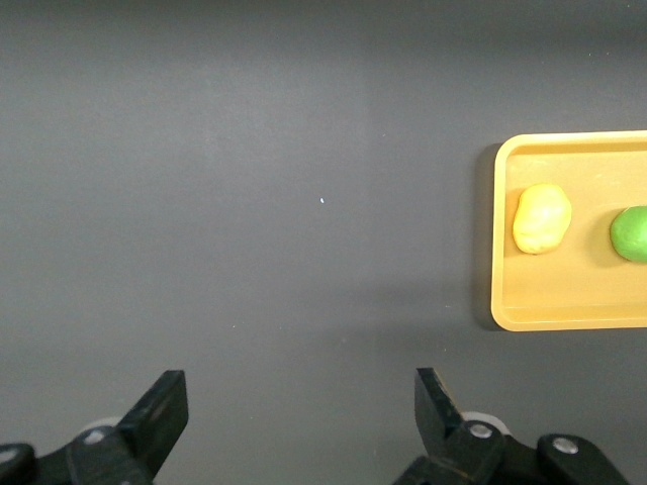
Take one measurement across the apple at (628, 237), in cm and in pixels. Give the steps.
Real size ~ 6.9 cm
Endpoints: (628, 208), (628, 260)
Size in pixels = 260 - 208 = 52 px
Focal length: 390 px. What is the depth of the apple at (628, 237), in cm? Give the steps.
Depth = focal length * real size / size in pixels = 390 * 6.9 / 52 = 51.8 cm
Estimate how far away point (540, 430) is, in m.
0.585
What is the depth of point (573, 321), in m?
0.534
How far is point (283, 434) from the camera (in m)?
0.588
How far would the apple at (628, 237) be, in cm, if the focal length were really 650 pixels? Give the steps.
Depth = focal length * real size / size in pixels = 650 * 6.9 / 52 = 86.2 cm
